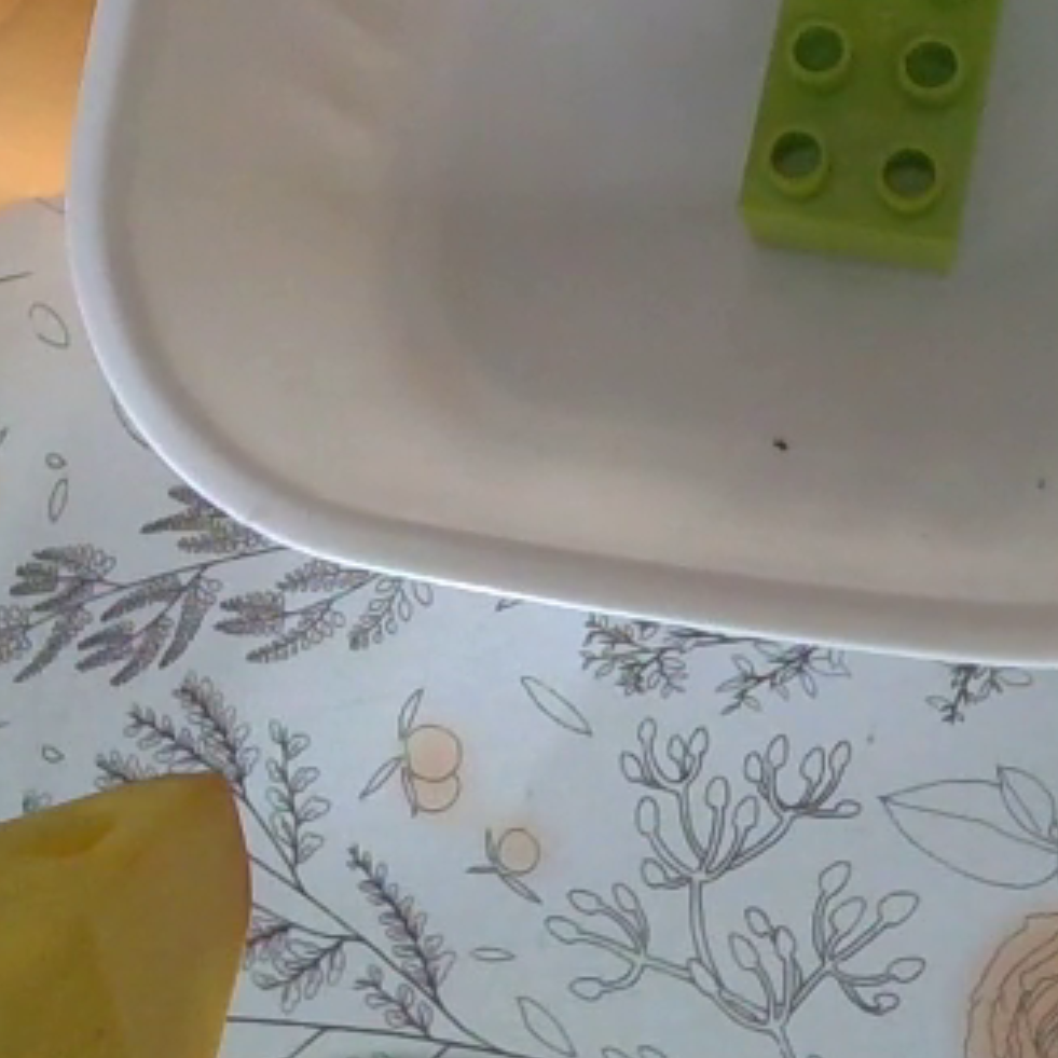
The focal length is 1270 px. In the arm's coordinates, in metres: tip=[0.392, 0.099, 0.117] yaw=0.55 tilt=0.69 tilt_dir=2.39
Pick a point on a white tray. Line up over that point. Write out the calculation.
White tray: pixel (415, 224)
Spot straight below the gripper: (806, 731)
Error right in the picture: about -0.061 m
Error up in the picture: about 0.082 m
Picture right, in the arm's axes = (cos(yaw), sin(yaw)) = (cos(0.55), sin(0.55)) = (0.853, 0.523)
Picture up, in the arm's axes = (-sin(yaw), cos(yaw)) = (-0.523, 0.853)
Move = error right * picture right + error up * picture up = -0.061 * (0.853, 0.523) + 0.082 * (-0.523, 0.853) = (-0.095, 0.038) m
New position = tip + move = (0.392, 0.099) + (-0.095, 0.038) = (0.297, 0.137) m
Distance to move = sqrt((-0.095)^2 + 0.038^2) = 0.102 m
Lined up before the move (within 0.02 m)? 0.102 >= 0.02, so no
